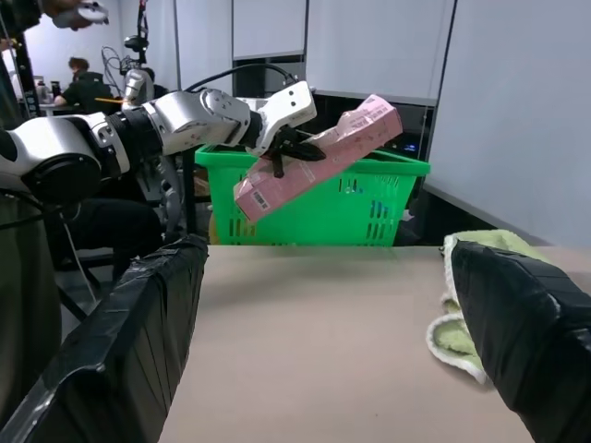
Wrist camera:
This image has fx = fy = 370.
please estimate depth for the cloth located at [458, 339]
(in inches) Approx. 14.1 in.
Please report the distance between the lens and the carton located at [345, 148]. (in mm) Approx. 518 mm.
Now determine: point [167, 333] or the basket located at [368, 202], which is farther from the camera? The basket located at [368, 202].
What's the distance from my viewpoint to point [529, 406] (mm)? Approx. 68 mm.
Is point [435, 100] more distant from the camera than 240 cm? Nope.
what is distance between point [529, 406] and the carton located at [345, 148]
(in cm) Approx. 47.3 cm.
